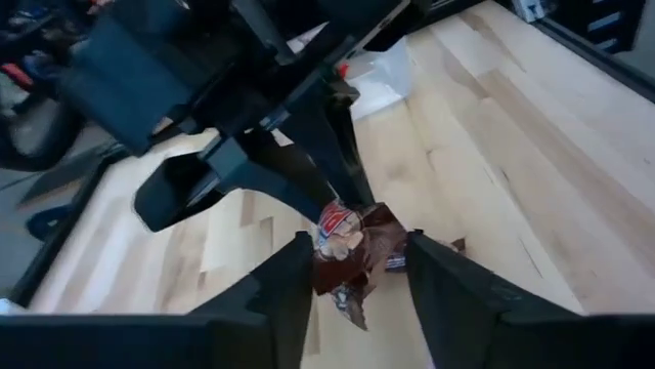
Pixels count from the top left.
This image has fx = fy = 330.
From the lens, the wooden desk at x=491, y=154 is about 0.308 m away.
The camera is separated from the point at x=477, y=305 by 0.063 m.
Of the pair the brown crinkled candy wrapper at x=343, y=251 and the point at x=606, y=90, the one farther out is the point at x=606, y=90.
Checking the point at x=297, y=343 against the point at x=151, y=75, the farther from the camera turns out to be the point at x=151, y=75.
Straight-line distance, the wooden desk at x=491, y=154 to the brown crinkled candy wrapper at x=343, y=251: 0.246 m.
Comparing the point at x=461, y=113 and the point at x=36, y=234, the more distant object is the point at x=36, y=234.
